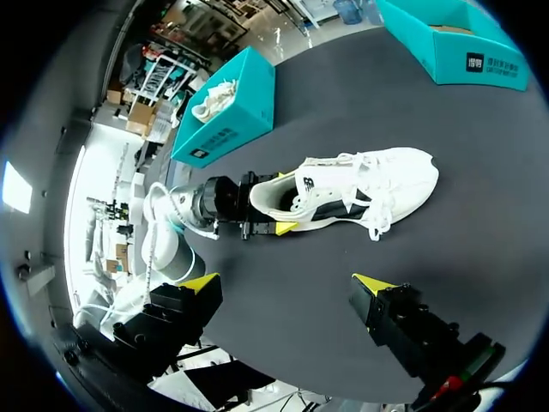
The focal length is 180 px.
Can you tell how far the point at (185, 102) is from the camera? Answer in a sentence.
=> It's roughly 1.141 meters from the lens.
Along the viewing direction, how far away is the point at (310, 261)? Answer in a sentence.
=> It's 0.327 meters away.
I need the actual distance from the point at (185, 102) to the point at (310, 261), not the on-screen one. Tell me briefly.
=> Somewhere around 1.575 meters.
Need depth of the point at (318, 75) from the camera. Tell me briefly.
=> Close to 0.380 meters.
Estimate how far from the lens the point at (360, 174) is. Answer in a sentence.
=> The depth is 0.213 meters.
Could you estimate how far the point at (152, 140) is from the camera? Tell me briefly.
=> 2.002 meters.
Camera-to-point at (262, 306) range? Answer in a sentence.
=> It's 0.376 meters away.
